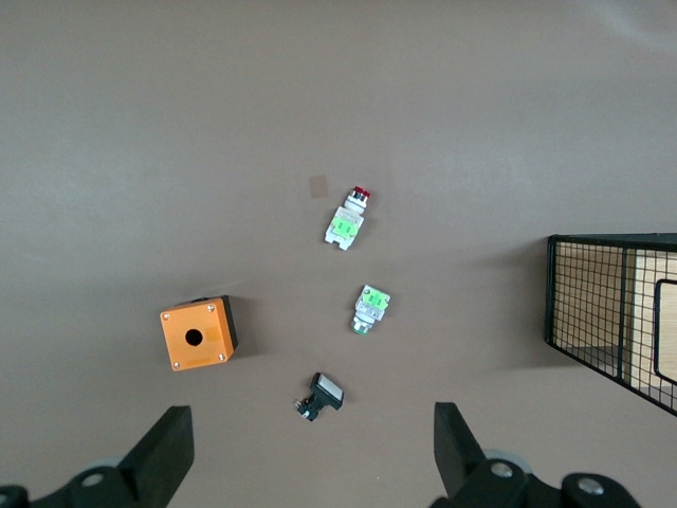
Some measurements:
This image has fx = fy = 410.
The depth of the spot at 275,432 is 23.3 in.
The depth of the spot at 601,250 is 18.8 in.
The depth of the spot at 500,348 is 23.3 in.
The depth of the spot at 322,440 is 23.5 in.
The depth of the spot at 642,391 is 17.0 in.
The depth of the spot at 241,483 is 23.6 in.
